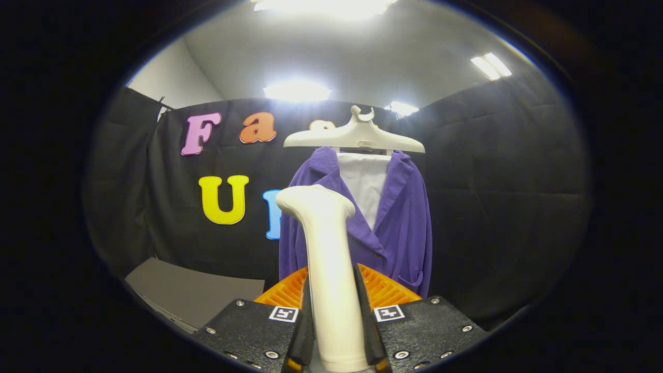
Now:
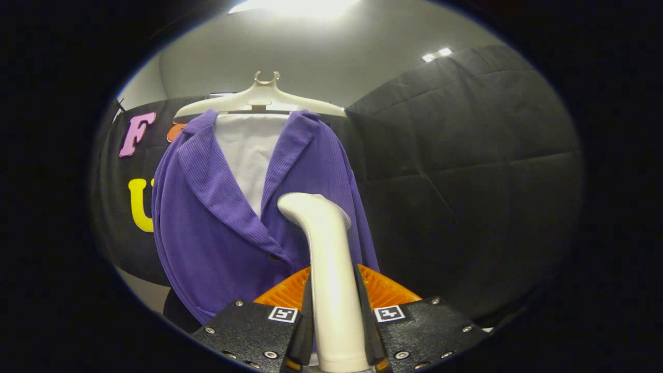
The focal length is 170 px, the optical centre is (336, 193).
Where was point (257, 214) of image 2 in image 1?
[372, 230]
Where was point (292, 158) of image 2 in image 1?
[396, 194]
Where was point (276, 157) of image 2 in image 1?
[385, 193]
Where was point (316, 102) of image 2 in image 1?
[404, 141]
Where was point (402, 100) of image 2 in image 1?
[462, 118]
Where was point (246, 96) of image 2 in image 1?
[351, 133]
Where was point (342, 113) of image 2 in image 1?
[421, 149]
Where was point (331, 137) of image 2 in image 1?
[417, 175]
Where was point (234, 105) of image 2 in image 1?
[344, 143]
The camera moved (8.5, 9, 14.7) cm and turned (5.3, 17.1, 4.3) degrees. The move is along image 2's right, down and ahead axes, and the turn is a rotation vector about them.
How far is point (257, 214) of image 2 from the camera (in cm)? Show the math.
Same point in image 1: (372, 230)
Lens distortion: too large to triangulate
Estimated depth ≈ 20.6 cm
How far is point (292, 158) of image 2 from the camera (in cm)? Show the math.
Same point in image 1: (396, 194)
Lens distortion: too large to triangulate
Estimated depth ≈ 22.9 cm
